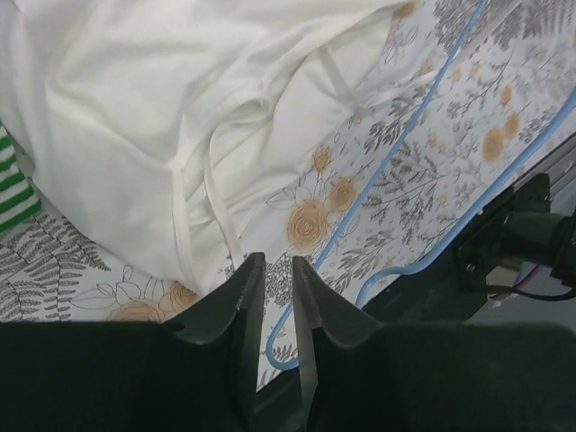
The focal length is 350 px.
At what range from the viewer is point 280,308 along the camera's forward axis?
0.957 ft

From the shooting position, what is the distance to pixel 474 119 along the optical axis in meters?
0.37

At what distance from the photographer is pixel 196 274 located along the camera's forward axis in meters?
0.25

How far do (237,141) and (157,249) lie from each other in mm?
90

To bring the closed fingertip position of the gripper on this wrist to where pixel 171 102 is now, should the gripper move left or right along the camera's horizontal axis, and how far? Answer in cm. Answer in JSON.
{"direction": "left", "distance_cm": 5.9}

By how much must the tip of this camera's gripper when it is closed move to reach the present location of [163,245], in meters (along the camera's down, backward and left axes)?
(-0.001, -0.083, 0.076)

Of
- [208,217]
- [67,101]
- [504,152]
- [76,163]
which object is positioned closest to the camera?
[67,101]

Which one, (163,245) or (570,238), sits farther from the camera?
(570,238)

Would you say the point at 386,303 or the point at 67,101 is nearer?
the point at 67,101

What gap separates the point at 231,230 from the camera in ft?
0.83

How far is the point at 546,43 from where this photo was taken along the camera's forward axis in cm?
41.2

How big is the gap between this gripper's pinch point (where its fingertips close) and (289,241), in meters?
0.13

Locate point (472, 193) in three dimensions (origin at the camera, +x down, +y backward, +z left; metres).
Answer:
(-0.030, -0.398, -0.218)

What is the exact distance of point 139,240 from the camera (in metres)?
0.22

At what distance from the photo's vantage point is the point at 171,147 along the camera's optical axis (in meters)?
0.22

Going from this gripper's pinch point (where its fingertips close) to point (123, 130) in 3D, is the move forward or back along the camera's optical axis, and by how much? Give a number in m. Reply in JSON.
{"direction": "forward", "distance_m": 0.040}

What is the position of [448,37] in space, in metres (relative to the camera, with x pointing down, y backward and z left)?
(-0.171, -0.327, -0.157)

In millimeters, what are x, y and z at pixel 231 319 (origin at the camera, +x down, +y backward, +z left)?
(22, -79, 11)

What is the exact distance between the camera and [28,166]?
0.19 meters

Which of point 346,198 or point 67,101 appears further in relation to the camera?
point 346,198

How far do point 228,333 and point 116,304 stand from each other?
18.9 cm

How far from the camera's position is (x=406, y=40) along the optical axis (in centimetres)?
30.2

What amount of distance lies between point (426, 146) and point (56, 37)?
30.5 centimetres

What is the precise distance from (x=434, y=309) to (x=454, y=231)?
0.302 ft

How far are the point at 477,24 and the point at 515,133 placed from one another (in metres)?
0.14

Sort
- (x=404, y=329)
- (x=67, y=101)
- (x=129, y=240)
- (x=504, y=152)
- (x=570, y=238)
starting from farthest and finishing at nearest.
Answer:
(x=504, y=152) → (x=570, y=238) → (x=129, y=240) → (x=67, y=101) → (x=404, y=329)

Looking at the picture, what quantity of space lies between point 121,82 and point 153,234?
0.309 ft
